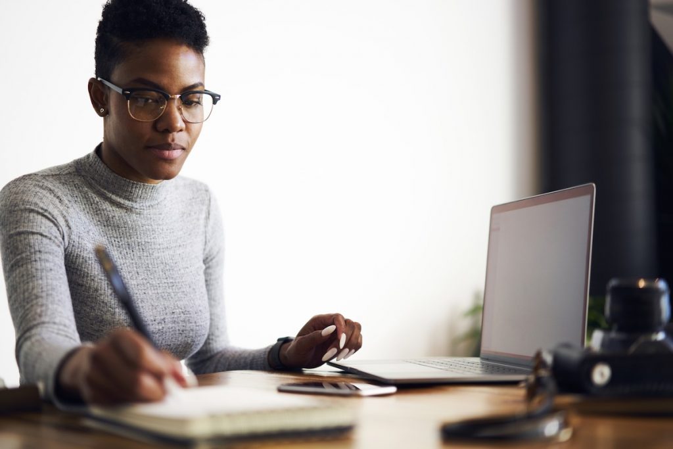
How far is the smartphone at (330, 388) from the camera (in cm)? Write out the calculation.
Edges: (277, 386), (396, 391)
Real span across the line of sight ≈ 16.0 cm
Span in pixels = √((396 - 277)² + (391 - 386)²) = 119 px
Focal length ≈ 740 px
Depth = focal length × real span / span in pixels = 740 × 16.0 / 119 = 99.5 cm
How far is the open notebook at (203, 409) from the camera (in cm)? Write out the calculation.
Edges: (90, 417), (348, 407)
Real span across the line of sight ≈ 23.1 cm
Span in pixels = √((348 - 90)² + (417 - 407)²) = 258 px
Depth = focal length × real span / span in pixels = 740 × 23.1 / 258 = 66.3 cm
